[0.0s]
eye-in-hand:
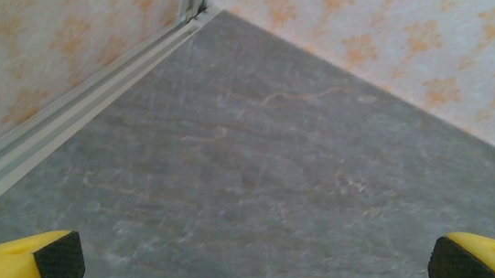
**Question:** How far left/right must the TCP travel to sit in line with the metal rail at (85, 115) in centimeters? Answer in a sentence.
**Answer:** Taken left-right from the claw, the metal rail at (85, 115) is located 18.7 cm to the left.

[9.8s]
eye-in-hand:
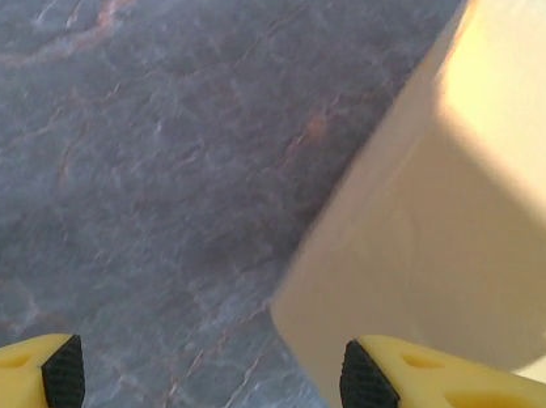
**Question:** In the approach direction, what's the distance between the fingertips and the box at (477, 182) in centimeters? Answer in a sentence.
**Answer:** Along the tool axis, the box at (477, 182) sits beyond the tool tip by 2.0 cm.

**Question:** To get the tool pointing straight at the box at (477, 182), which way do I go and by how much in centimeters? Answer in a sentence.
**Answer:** The horizontal and vertical correction to target the box at (477, 182) is 5.0 cm to the right and 2.7 cm up.

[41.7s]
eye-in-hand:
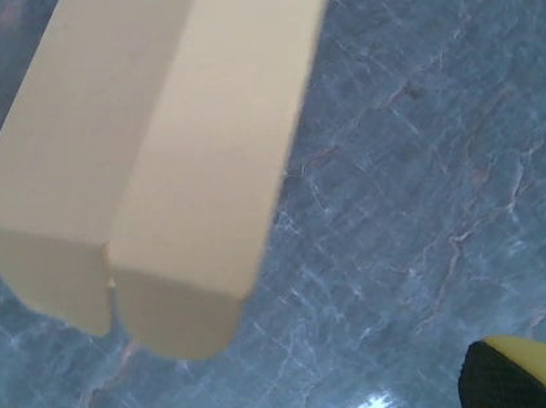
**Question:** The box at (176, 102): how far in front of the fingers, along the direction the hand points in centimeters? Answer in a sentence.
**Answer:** Counting only the direction the gripper points, the box at (176, 102) is ahead of the jaw tips by 6.1 cm.

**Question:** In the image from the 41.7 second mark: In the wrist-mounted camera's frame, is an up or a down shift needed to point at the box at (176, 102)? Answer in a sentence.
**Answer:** To aim directly at the box at (176, 102), the end effector must shift, in its own camera frame, up.

